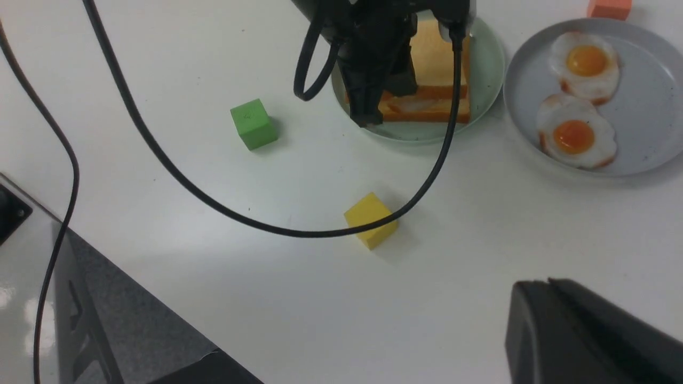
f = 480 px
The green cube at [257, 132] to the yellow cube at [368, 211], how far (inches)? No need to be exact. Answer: Around 6 in, point to point.
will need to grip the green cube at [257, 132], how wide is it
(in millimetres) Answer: My estimate is 36 mm.
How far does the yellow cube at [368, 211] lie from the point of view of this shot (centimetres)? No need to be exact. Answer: I'd say 46 cm.
